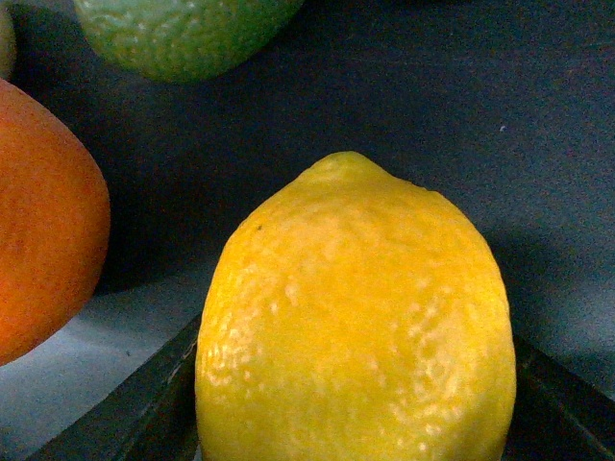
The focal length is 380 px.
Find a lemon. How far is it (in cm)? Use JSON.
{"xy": [356, 327], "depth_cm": 6.1}
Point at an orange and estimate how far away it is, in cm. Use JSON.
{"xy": [38, 222], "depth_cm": 9.7}
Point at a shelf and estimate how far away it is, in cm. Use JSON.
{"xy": [539, 144], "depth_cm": 10.5}
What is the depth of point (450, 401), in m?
0.06
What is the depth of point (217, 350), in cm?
6.8
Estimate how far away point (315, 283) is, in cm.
6.3
